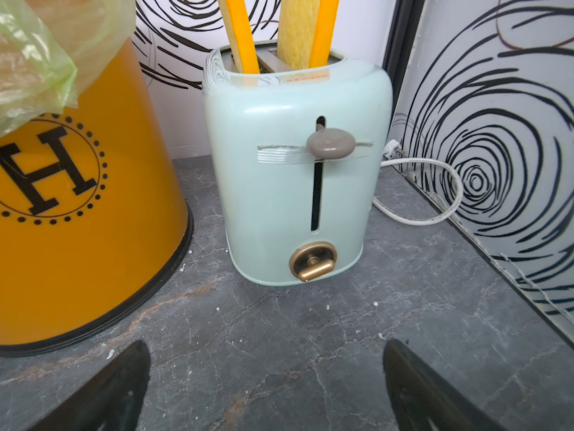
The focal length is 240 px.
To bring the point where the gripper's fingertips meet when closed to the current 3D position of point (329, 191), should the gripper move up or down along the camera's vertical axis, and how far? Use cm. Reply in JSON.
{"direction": "up", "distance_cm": 6.5}

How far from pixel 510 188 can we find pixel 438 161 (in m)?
0.096

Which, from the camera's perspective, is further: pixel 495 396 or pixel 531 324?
pixel 531 324

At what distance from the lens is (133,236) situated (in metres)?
0.195

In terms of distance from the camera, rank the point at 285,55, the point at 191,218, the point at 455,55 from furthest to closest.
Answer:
the point at 455,55 > the point at 191,218 > the point at 285,55

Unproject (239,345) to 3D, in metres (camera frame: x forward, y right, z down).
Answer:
(0.194, -0.040, 0.099)

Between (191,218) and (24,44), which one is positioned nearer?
(24,44)

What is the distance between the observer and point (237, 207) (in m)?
0.171

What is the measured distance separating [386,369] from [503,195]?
0.297m

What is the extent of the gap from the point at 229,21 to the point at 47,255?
196mm

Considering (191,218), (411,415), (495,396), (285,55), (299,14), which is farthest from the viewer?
(191,218)

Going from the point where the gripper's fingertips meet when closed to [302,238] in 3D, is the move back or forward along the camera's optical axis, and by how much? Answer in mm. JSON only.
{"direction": "forward", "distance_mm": 88}

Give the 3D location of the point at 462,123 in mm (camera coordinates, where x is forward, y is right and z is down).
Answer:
(336, 228, -113)

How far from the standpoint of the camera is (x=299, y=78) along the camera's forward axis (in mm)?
146

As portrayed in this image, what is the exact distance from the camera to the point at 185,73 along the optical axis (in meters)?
0.390

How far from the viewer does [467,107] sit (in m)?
0.327

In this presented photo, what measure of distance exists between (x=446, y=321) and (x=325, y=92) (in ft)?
0.661

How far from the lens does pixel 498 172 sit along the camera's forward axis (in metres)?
0.299

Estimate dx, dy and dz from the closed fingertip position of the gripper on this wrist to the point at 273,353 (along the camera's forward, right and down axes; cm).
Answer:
(9.6, -0.4, 5.2)

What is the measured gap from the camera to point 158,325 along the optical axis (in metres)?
0.204

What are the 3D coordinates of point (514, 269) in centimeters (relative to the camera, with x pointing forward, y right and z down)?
(29.1, 25.1, 5.6)

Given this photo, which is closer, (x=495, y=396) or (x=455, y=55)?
(x=495, y=396)

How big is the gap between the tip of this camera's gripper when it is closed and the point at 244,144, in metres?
0.101

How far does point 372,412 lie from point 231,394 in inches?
3.81

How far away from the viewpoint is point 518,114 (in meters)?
0.274

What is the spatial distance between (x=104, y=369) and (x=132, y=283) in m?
0.159

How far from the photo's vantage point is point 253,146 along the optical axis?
140 mm
